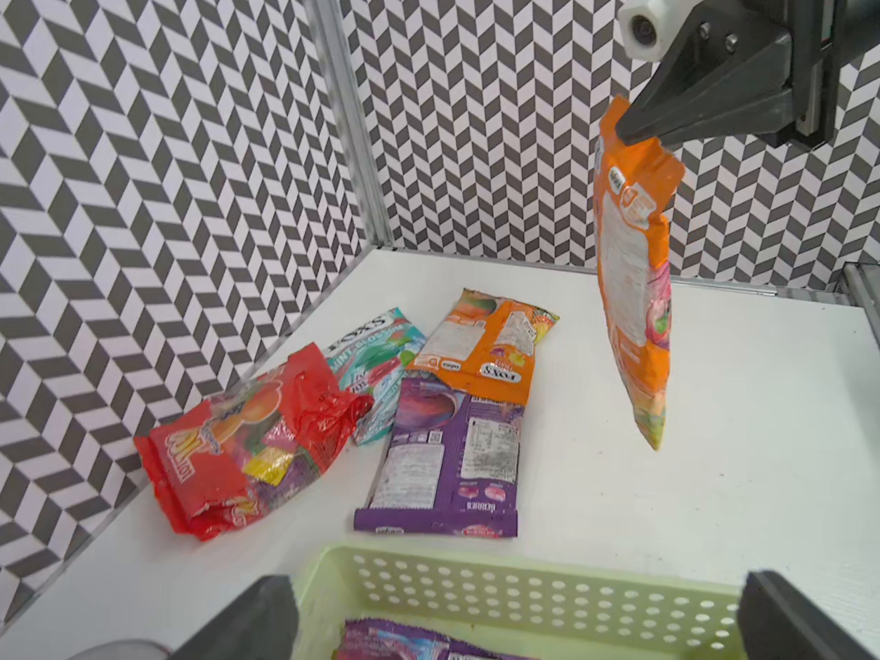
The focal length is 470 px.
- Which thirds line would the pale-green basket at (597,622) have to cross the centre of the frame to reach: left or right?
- left
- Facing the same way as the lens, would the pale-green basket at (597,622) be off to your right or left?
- right
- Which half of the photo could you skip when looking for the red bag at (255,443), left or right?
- right
